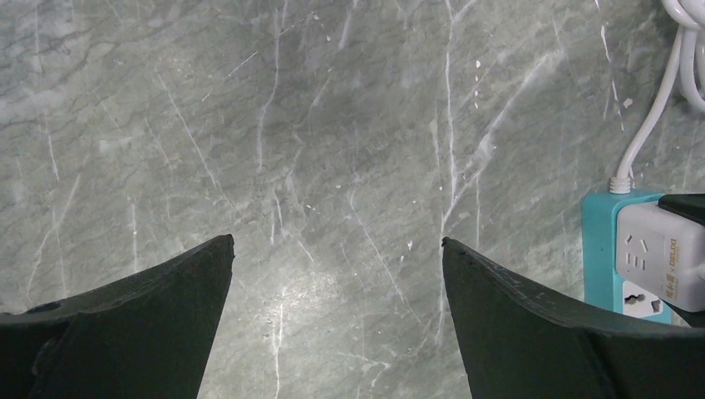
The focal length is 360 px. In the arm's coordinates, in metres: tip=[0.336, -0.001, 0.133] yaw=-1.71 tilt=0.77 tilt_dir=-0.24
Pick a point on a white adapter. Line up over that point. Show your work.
White adapter: at (659, 262)
Going straight down, the gripper lands at: (328, 205)
Offset right in the picture ≈ 0.210 m
Offset up in the picture ≈ -0.027 m
Picture right, in the arm's axes = (cos(yaw), sin(yaw)) = (cos(-1.71), sin(-1.71)) = (-0.139, -0.990)
Picture up, in the arm's axes = (-sin(yaw), cos(yaw)) = (0.990, -0.139)
Move = offset right × picture right + offset up × picture up = 0.210 × (-0.139, -0.990) + (-0.027) × (0.990, -0.139) = (-0.056, -0.204) m
New position = tip + move = (0.336, -0.001) + (-0.056, -0.204) = (0.280, -0.205) m
Distance to move = √((-0.056)² + (-0.204)²) = 0.212 m
Already lined up (within 0.02 m)? 0.212 ≥ 0.02, so no
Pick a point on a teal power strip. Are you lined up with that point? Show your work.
Teal power strip: at (603, 204)
Going straight down, the gripper lands at: (328, 205)
Offset right in the picture ≈ 0.206 m
Offset up in the picture ≈ 0.005 m
Picture right, in the arm's axes = (cos(yaw), sin(yaw)) = (cos(-1.71), sin(-1.71)) = (-0.139, -0.990)
Picture up, in the arm's axes = (-sin(yaw), cos(yaw)) = (0.990, -0.139)
Move = offset right × picture right + offset up × picture up = 0.206 × (-0.139, -0.990) + 0.005 × (0.990, -0.139) = (-0.024, -0.205) m
New position = tip + move = (0.336, -0.001) + (-0.024, -0.205) = (0.312, -0.206) m
Distance to move = √((-0.024)² + (-0.205)²) = 0.206 m
Lined up (within 0.02 m)? 0.206 ≥ 0.02, so no
